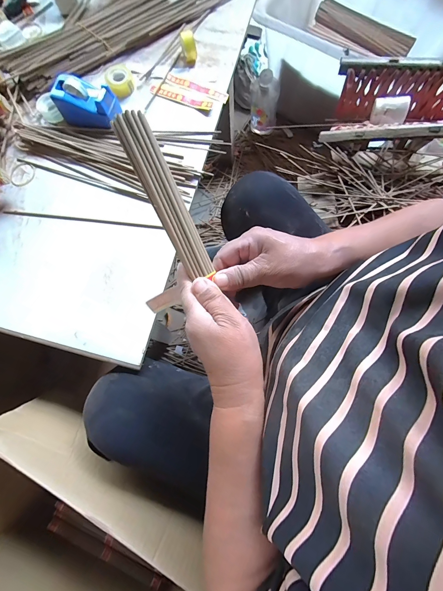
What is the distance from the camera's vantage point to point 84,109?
1.441 ft

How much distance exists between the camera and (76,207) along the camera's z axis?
1.431 feet

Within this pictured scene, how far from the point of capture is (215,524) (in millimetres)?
212

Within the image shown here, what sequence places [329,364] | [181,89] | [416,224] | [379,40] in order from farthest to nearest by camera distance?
[379,40] > [181,89] > [416,224] > [329,364]

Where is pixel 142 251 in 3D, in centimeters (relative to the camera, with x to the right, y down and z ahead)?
(-12.4, -7.0, 40.5)

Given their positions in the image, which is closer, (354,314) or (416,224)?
(354,314)

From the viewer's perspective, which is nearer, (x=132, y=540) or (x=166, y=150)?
(x=132, y=540)

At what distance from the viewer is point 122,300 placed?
40.0 cm

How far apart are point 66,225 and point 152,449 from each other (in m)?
0.374

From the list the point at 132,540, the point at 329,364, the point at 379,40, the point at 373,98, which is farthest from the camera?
the point at 379,40

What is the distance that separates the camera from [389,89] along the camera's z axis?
58.8cm

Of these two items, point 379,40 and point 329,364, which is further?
point 379,40

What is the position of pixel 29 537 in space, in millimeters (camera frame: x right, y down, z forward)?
(-436, 548, 585)

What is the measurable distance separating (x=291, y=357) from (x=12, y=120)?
2.072ft

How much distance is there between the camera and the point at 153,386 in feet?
1.239

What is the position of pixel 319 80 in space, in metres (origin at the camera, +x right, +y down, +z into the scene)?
(0.280, -0.617, 0.740)

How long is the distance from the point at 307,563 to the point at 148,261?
366mm

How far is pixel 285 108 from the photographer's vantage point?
36.43 inches

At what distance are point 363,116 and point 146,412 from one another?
0.787m

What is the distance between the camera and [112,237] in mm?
420

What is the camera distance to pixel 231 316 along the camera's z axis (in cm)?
21.9

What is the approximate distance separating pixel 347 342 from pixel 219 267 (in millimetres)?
133

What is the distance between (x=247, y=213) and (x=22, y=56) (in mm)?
500
